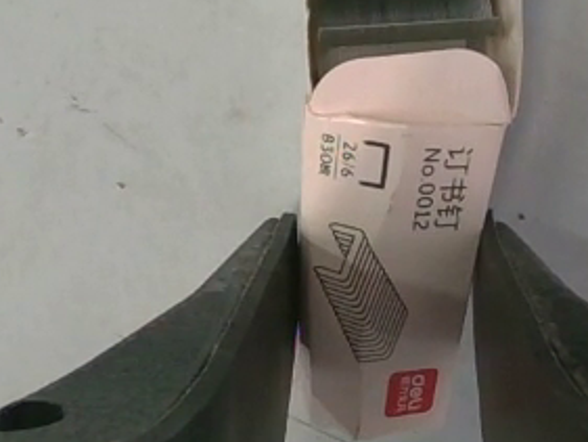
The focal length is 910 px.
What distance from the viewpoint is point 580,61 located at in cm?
14.0

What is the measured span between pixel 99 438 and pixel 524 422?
4.2cm

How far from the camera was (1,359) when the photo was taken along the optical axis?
0.173 m

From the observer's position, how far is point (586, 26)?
13.7cm

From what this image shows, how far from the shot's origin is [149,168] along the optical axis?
0.504ft

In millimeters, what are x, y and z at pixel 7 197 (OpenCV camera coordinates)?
(-48, -4, 158)

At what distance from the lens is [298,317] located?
0.142m

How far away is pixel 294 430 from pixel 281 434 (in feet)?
0.170

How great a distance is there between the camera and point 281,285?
0.400 feet

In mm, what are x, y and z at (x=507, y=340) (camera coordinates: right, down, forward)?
(24, 13, 100)

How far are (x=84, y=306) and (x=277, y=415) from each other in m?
0.060

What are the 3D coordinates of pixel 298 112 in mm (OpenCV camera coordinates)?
(1, -18, 147)

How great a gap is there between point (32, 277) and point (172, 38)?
5.1 cm

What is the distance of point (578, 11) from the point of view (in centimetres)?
13.6

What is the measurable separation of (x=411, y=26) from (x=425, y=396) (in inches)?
2.39

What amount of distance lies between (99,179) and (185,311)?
5.7 cm

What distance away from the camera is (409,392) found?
14.7cm

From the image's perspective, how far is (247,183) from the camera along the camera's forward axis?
0.154m
